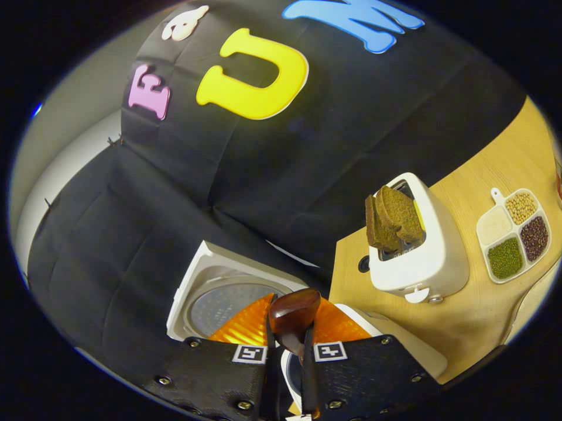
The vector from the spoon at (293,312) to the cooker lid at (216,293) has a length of 228 mm.
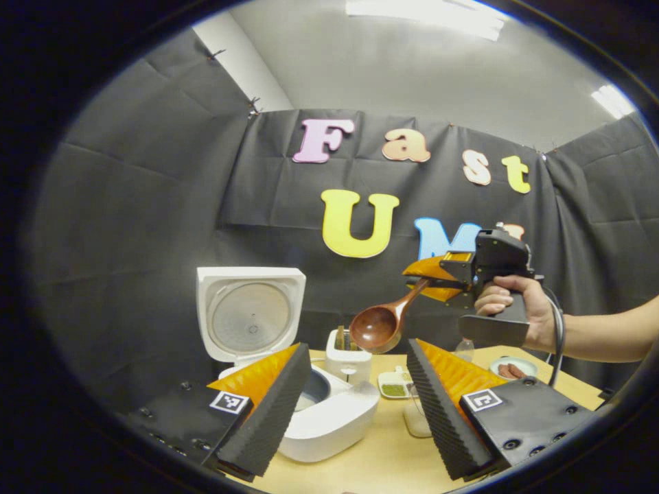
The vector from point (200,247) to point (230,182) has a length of 442 mm.
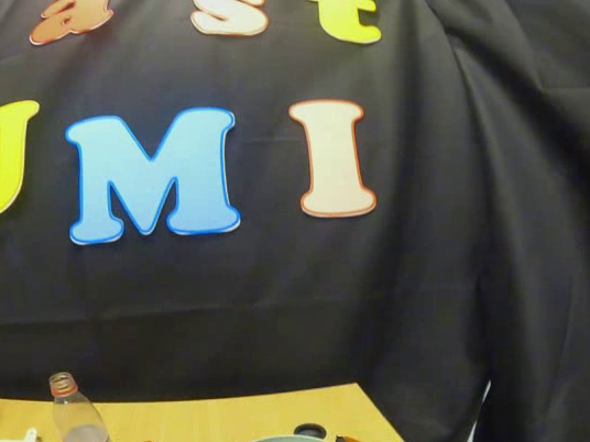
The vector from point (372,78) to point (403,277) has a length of 594 mm.
